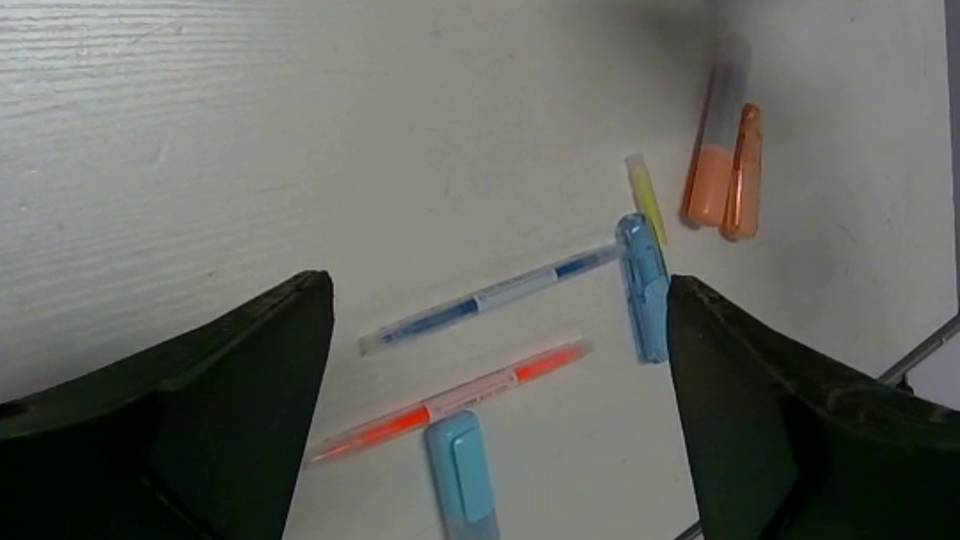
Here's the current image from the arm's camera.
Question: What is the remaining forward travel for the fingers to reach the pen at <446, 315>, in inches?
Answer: 3.0in.

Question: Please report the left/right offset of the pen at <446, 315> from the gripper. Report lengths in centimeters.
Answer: 2.8cm to the left.

